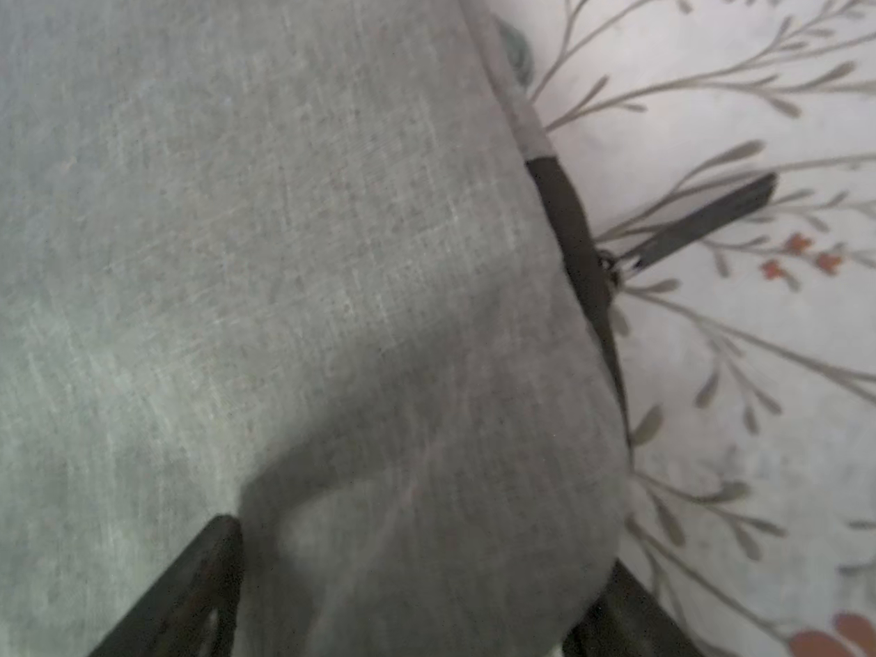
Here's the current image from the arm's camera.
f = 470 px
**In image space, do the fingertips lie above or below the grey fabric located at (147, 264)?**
below

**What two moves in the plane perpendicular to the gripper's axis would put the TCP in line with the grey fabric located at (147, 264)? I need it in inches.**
2.2 inches to the left and 1.7 inches up

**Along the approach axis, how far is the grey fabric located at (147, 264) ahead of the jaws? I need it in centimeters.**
3.3 centimeters

